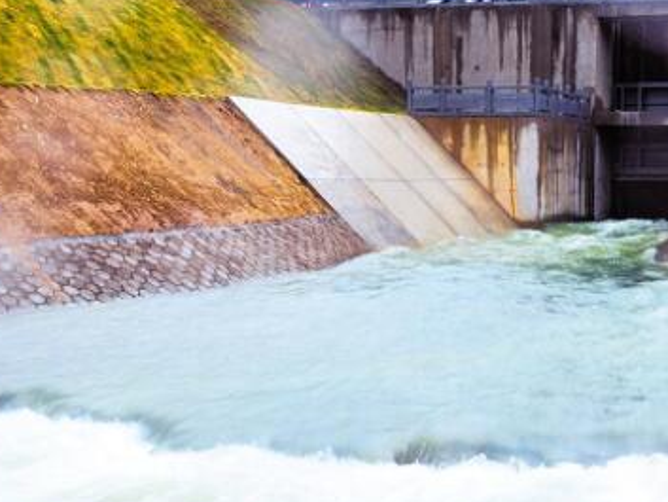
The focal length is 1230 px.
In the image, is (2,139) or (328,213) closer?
(2,139)

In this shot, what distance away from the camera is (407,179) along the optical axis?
30807 millimetres

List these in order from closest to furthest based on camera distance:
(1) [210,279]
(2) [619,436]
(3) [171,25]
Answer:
(2) [619,436] < (1) [210,279] < (3) [171,25]

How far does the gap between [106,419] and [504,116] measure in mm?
22942

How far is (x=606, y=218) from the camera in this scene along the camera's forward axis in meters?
37.1

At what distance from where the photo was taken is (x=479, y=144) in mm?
34172

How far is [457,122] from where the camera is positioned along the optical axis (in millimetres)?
34597

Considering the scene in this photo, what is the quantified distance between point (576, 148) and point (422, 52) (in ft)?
21.6

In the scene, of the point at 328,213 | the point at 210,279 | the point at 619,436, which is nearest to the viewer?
the point at 619,436

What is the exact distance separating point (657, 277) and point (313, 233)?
708 cm

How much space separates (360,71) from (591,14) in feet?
24.0

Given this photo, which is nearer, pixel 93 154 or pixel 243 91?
pixel 93 154

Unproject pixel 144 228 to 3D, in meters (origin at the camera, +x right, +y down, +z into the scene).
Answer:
(-3.38, -0.41, 22.10)

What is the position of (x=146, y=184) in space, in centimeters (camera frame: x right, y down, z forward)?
(-353, -125, 2330)

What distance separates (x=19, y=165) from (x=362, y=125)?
12186 mm

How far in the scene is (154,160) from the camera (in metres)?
24.5

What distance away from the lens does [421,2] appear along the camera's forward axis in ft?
129

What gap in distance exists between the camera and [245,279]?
22.7m

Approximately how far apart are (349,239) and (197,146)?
3759 mm

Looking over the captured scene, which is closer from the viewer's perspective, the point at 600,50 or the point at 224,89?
the point at 224,89

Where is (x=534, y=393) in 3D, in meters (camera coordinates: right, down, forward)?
(2.19, 1.55, 13.33)

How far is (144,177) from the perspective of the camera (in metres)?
23.6

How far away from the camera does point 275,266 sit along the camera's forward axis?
2371 cm
